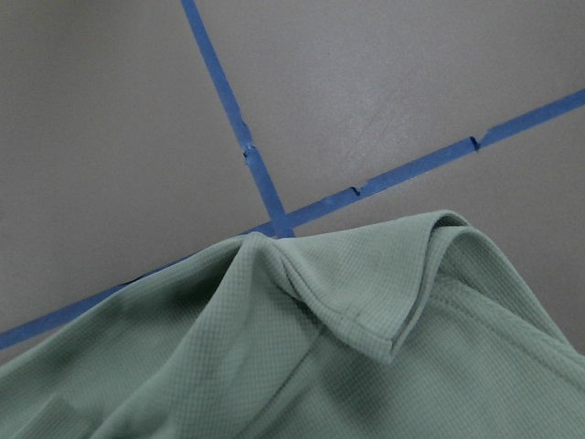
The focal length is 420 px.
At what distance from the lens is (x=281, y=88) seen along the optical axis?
0.955ft

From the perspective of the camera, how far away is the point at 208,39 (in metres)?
0.322

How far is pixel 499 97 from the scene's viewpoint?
0.871ft

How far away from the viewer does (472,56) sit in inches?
11.04

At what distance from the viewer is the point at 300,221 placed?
0.251m

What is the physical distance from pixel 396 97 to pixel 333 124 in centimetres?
4.5

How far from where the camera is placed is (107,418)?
0.202 metres

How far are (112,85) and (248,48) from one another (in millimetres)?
106

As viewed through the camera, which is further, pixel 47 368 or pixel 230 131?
pixel 230 131

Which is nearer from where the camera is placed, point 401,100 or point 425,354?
point 425,354

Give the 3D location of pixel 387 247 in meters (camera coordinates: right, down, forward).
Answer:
(0.044, 0.014, 0.197)

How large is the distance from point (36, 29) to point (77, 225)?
0.659 feet

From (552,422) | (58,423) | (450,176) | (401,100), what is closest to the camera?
(552,422)

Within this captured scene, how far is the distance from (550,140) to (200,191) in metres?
0.214

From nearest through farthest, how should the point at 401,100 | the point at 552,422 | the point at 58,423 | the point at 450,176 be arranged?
the point at 552,422 < the point at 58,423 < the point at 450,176 < the point at 401,100

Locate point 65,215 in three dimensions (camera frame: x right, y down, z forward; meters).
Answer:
(-0.151, -0.002, 0.279)

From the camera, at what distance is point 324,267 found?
0.657 ft

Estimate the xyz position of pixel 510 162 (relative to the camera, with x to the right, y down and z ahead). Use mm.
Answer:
(127, -33, 248)

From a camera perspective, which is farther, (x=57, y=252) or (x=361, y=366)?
(x=57, y=252)

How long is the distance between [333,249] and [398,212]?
0.187ft

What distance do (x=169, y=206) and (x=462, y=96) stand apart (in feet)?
0.655

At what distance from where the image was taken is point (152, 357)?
216mm

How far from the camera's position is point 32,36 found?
35.5cm
